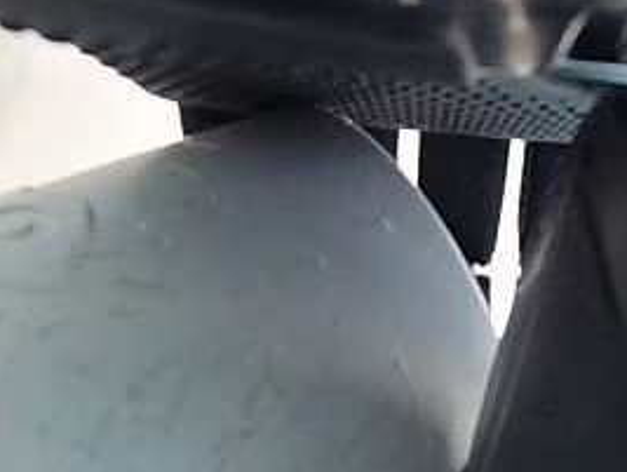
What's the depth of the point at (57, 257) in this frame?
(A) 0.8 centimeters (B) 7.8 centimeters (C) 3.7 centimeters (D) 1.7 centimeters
(B)
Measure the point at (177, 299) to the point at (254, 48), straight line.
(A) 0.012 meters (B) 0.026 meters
(B)
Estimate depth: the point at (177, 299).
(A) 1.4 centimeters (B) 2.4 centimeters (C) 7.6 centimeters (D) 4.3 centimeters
(C)
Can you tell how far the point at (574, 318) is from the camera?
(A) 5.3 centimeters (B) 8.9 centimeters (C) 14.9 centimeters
(A)
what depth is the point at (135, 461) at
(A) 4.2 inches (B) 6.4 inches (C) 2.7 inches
(C)
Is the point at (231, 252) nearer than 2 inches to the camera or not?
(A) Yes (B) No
(B)
